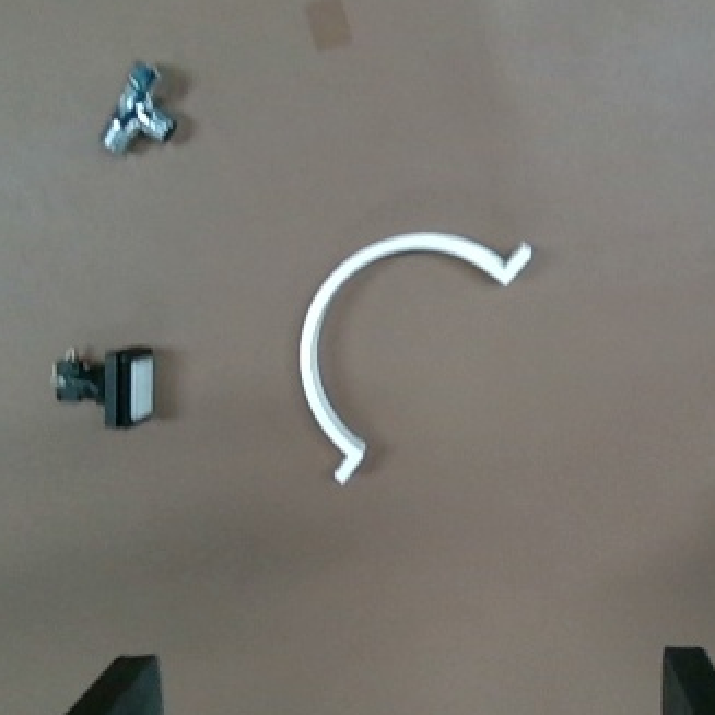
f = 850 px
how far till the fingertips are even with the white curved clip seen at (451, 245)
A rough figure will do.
40 cm

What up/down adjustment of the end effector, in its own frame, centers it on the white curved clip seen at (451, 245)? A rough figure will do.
9 cm up

